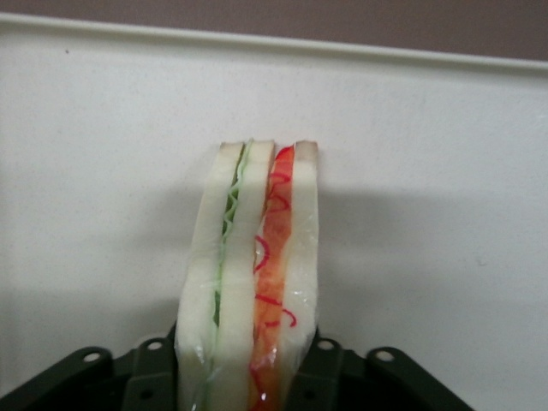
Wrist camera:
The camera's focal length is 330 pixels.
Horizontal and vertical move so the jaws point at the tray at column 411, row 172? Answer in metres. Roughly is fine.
right: 0.09 and up: 0.07
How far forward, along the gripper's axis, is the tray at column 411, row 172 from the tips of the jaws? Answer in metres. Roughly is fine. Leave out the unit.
0.03
